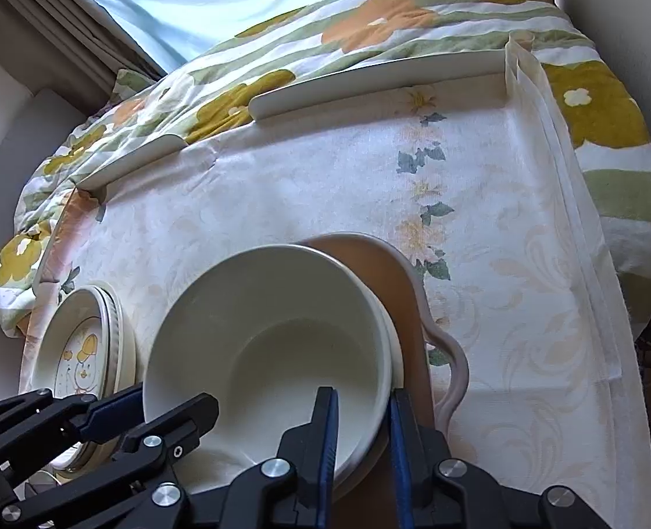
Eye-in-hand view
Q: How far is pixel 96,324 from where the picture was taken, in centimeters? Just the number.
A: 29.0
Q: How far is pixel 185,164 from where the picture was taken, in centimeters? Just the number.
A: 37.7
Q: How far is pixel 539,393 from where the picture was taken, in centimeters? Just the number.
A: 14.7
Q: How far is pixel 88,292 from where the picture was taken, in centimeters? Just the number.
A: 28.2
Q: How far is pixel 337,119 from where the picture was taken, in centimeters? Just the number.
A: 30.5
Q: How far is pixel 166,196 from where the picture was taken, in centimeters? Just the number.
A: 36.7
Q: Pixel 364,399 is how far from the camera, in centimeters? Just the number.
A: 13.2
